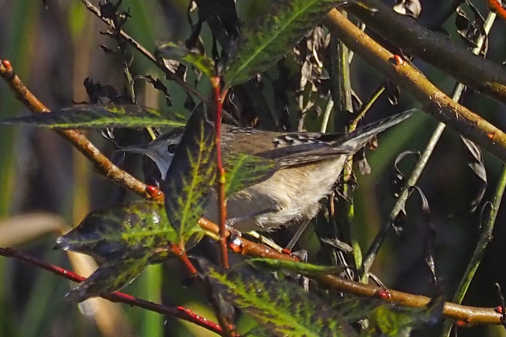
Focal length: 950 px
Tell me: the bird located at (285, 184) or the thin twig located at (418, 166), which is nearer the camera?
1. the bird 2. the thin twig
2
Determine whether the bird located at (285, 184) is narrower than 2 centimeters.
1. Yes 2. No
2
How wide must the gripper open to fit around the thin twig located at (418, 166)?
0.3 centimeters
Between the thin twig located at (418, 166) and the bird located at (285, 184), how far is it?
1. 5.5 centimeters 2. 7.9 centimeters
2
